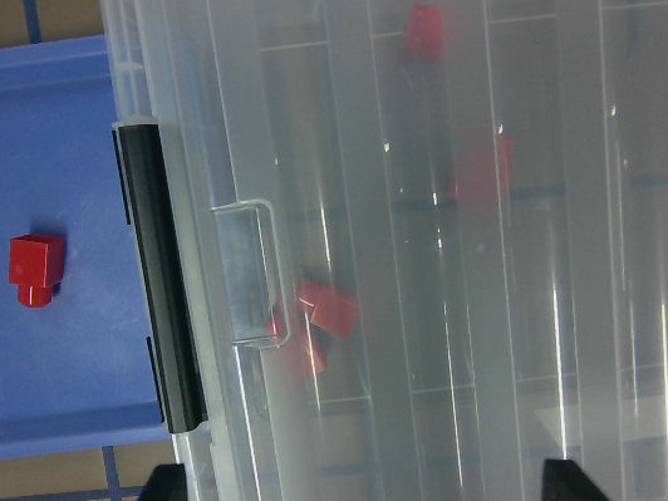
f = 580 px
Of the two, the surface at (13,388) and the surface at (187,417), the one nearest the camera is the surface at (187,417).
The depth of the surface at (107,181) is 19.1 in.
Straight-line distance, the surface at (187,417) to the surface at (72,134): 10.9 in.
